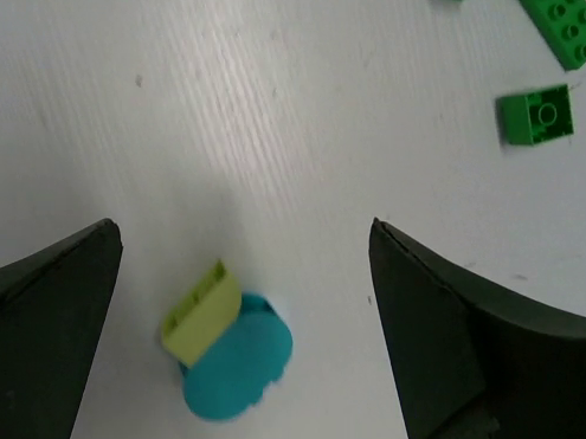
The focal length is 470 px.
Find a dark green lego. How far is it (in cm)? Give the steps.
Pixel: (535, 116)
Edge pixels: (532, 92), (542, 141)
Apparent size = √((542 - 532)² + (141 - 92)²) = 50 px
True size ≈ 3.1 cm
Depth = focal length × true size / apparent size = 470 × 3.1 / 50 = 29.1 cm
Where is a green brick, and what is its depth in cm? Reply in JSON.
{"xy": [555, 4], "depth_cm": 28.0}
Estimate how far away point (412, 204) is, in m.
0.28
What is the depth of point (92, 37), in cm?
23.2
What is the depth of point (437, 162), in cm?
28.5
